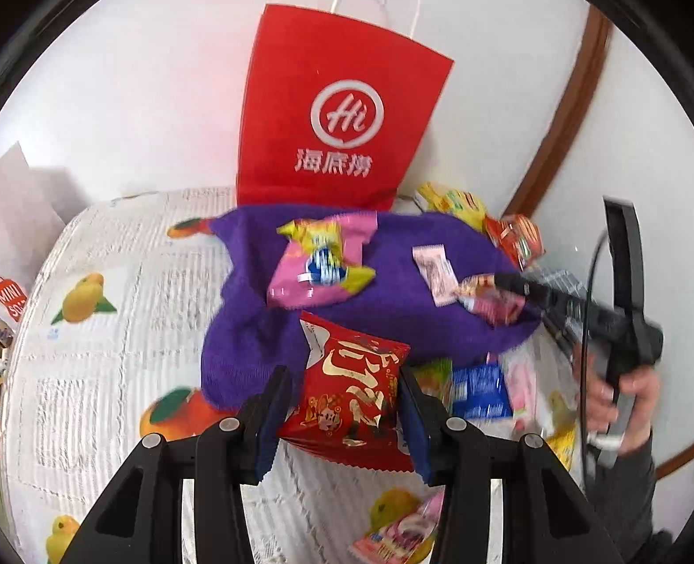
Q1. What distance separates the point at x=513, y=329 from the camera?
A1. 0.251 metres

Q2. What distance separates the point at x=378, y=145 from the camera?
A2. 0.307 metres

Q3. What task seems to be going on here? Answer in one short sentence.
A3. Snack packets are being picked up and moved between the table and a purple cloth item.

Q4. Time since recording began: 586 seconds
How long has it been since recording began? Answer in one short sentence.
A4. It has been 586 seconds since recording began.

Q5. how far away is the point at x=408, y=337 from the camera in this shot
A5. 0.251 metres

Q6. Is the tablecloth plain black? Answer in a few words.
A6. No, it is white with fruit.

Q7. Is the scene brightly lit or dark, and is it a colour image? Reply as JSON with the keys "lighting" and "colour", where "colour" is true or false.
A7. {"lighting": "bright", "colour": true}

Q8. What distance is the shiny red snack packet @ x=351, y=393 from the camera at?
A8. 0.091 metres

